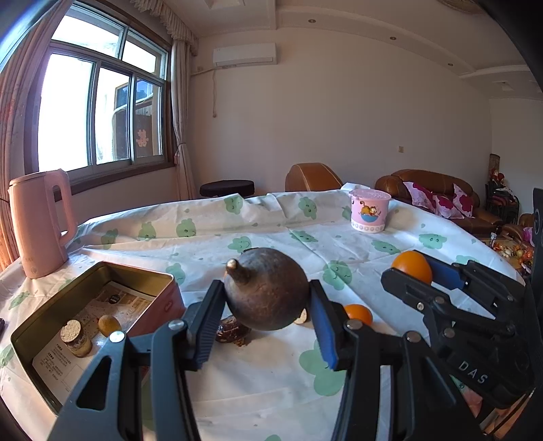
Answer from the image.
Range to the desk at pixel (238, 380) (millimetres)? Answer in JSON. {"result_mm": 139}
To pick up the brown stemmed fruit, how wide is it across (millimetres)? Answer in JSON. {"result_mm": 44}
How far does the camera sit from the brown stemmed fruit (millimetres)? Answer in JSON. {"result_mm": 97}
